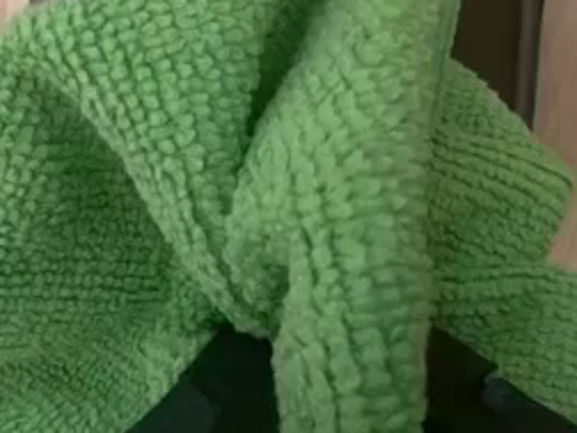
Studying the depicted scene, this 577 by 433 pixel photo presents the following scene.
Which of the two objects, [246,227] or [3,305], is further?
[3,305]

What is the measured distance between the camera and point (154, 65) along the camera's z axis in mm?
89

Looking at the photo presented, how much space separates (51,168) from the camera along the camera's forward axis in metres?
0.10

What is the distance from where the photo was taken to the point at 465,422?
67 millimetres

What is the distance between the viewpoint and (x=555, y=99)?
0.804 ft

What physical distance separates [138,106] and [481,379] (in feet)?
0.16

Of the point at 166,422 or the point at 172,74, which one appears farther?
the point at 172,74

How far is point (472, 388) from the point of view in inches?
2.90

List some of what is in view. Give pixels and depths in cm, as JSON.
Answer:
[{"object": "bright green microfiber towel", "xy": [280, 214], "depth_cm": 8.2}]

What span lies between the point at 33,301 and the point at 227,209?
0.133 ft

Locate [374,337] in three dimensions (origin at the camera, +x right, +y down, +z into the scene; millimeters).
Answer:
(8, 12, 72)

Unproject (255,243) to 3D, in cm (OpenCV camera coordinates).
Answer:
(-0.4, 0.3, 8.4)

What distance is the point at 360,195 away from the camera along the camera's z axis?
0.263 feet

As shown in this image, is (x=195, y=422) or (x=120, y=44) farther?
(x=120, y=44)

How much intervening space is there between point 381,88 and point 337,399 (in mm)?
38

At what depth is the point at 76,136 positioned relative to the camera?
0.322ft

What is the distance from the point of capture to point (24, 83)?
94 millimetres

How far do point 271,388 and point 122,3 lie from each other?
51 mm
